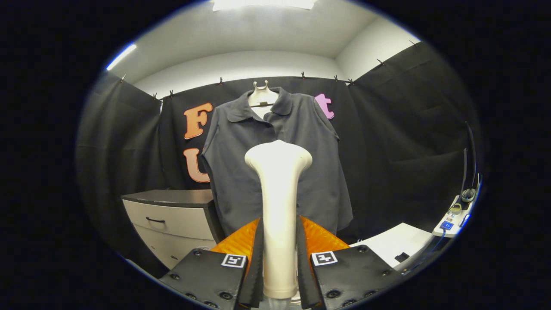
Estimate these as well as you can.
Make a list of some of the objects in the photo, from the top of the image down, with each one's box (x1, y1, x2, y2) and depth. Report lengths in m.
1. black curtain: [160, 77, 368, 242], 1.180 m
2. white clothes hanger: [248, 80, 279, 108], 0.498 m
3. dark gray polo shirt: [201, 87, 353, 235], 0.409 m
4. pink letter: [315, 93, 334, 119], 1.149 m
5. orange letter: [183, 103, 213, 140], 1.016 m
6. orange letter: [183, 148, 210, 183], 1.008 m

